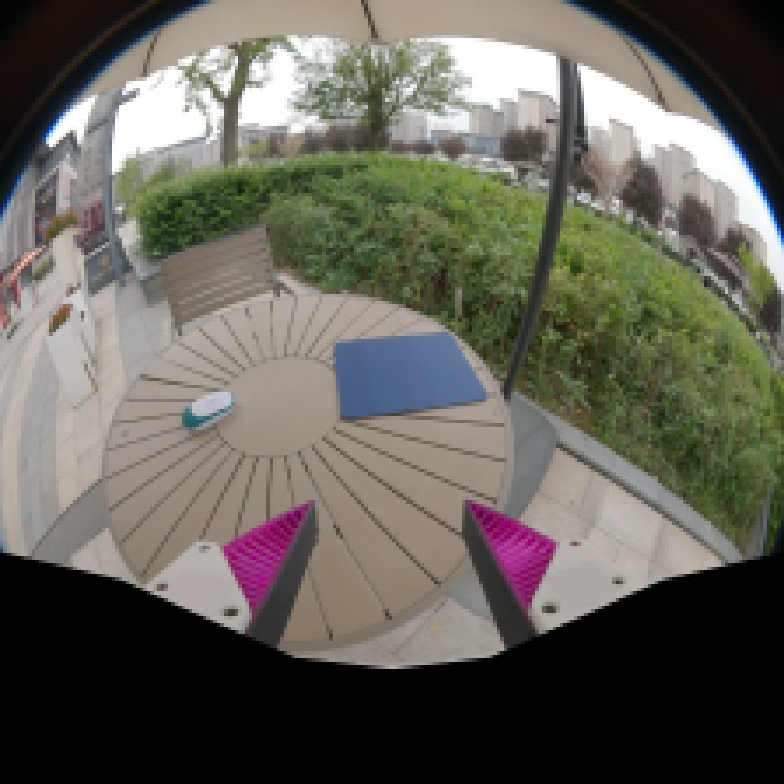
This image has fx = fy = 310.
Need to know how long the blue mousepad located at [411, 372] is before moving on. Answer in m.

A ruler laid along the blue mousepad located at [411, 372] would read about 0.259 m.

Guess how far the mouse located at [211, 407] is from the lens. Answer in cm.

From the lens, the mouse located at [211, 407] is about 44.4 cm away.

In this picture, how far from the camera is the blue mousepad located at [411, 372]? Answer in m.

In this image, the depth of the blue mousepad located at [411, 372] is roughly 0.559 m.

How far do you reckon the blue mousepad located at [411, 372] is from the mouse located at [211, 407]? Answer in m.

The actual distance between the blue mousepad located at [411, 372] and the mouse located at [211, 407] is close to 0.358 m.

